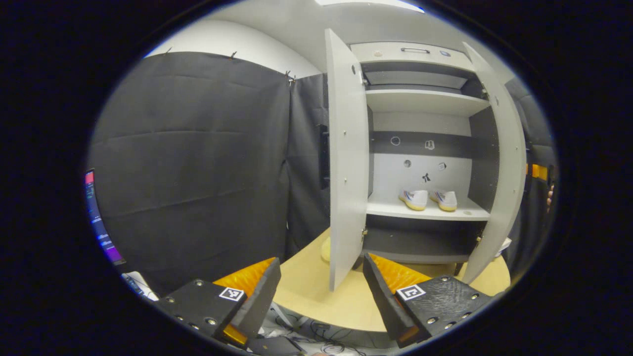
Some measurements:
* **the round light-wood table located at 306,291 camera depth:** 49.0 cm
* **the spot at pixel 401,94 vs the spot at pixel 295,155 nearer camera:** The spot at pixel 401,94
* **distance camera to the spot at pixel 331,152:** 28.6 cm
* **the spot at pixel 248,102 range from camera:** 90.3 cm
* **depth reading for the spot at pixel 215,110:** 71.3 cm
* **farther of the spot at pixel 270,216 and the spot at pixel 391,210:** The spot at pixel 270,216
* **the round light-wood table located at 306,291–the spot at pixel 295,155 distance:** 108.6 cm
